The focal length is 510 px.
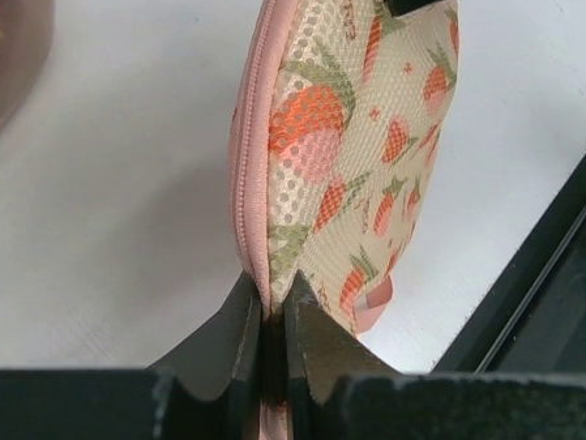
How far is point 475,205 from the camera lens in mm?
418

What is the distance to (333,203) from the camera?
166 millimetres

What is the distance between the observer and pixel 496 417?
0.105ft

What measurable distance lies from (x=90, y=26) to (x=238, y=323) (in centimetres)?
31.6

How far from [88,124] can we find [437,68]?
221 mm

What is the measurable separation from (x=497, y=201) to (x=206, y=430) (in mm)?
422

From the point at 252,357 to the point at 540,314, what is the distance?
1.259 ft

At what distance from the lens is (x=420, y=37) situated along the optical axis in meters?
0.196

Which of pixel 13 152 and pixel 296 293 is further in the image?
pixel 13 152

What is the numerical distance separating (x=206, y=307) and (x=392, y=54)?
19.8 cm

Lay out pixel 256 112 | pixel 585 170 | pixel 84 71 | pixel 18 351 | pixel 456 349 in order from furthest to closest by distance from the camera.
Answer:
pixel 585 170, pixel 456 349, pixel 84 71, pixel 18 351, pixel 256 112

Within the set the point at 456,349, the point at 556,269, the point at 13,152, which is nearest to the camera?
the point at 13,152

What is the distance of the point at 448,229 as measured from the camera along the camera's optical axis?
40.0 centimetres

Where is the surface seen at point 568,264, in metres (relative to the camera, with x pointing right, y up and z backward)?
(0.231, -0.037, -0.432)

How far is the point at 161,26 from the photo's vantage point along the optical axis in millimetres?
365

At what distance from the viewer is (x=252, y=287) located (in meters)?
0.124

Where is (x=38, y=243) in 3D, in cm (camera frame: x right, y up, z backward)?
(-14.8, -1.4, -29.2)

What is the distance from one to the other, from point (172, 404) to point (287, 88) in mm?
91

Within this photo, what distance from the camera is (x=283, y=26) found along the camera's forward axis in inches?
4.81

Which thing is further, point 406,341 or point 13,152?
point 406,341

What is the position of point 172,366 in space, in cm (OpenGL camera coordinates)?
(-1.9, -2.3, -7.9)

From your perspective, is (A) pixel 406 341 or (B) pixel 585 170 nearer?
(A) pixel 406 341

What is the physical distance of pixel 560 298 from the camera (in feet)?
1.373
